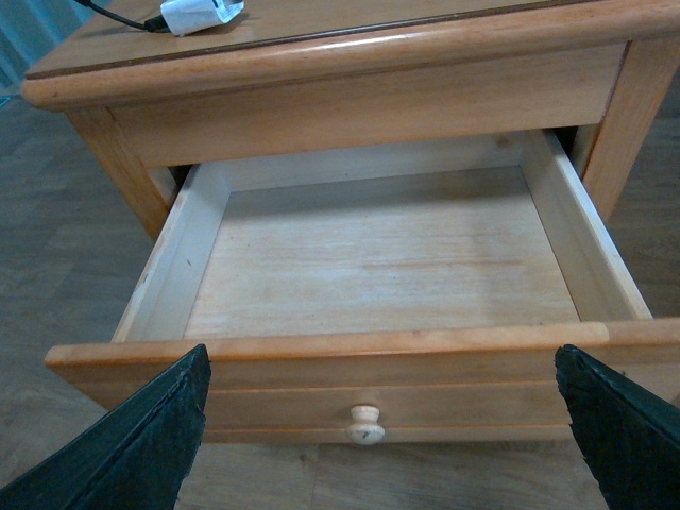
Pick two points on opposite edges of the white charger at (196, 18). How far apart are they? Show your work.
Physical size ≈ 5.2 cm
Opposite edges: (163, 18), (234, 18)
Apparent size = 234 - 163 = 71 px
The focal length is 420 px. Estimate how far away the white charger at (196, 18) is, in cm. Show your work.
Distance from the camera = focal length · physical size / apparent size = 420 · 5.2 / 71 = 30.8 cm
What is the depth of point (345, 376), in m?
0.242
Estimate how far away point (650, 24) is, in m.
0.252
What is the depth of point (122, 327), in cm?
29.6
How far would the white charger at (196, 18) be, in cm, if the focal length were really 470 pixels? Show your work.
Distance from the camera = focal length · physical size / apparent size = 470 · 5.2 / 71 = 34.4 cm
